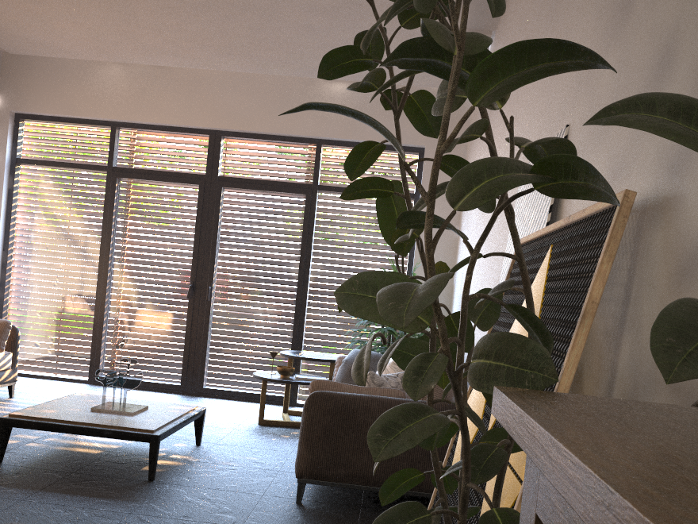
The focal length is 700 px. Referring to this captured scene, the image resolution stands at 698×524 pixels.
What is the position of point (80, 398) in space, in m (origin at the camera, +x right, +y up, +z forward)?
(-2.00, -1.01, 5.18)

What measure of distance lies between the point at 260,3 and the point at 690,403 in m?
4.90

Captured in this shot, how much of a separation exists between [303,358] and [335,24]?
3.00 meters

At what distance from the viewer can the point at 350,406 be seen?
407cm

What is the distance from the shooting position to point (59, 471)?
4.28 meters

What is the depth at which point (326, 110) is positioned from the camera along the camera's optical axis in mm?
1017

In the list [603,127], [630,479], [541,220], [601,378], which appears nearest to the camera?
[630,479]

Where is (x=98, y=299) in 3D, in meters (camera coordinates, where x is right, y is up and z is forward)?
(-2.77, -0.42, 7.76)

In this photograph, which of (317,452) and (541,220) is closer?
(541,220)

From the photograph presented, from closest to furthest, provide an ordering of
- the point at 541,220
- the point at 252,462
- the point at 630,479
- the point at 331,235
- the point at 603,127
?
the point at 630,479, the point at 603,127, the point at 541,220, the point at 252,462, the point at 331,235

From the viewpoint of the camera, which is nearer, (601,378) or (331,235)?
(601,378)

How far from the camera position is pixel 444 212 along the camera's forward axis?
747cm

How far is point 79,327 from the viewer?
7830 millimetres

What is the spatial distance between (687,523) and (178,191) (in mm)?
7807

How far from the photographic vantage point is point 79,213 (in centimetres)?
790

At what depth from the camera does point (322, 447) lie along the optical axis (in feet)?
13.3

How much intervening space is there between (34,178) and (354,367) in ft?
24.9

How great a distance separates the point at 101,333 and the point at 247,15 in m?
3.88

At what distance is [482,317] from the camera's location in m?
2.03

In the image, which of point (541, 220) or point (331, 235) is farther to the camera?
point (331, 235)

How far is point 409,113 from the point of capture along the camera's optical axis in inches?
80.9

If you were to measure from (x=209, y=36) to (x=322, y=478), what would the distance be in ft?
13.5

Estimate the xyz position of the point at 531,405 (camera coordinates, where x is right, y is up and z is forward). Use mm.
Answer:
(208, -162, 788)
